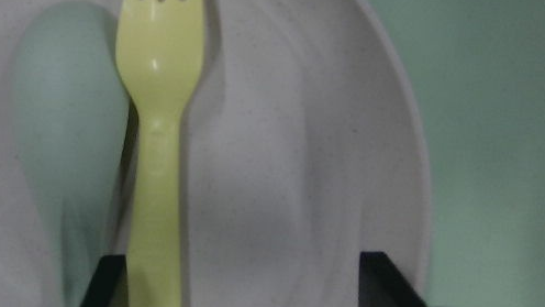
(1) What's the offset between my fingertips and the fork @ (160, 23), per axis of my own frame? Round it.
Solution: 1 inch to the left, 3 inches up and 0 inches forward
(2) Tell me which way, left or right, the TCP should go for the plate @ (307, 162).
Solution: right
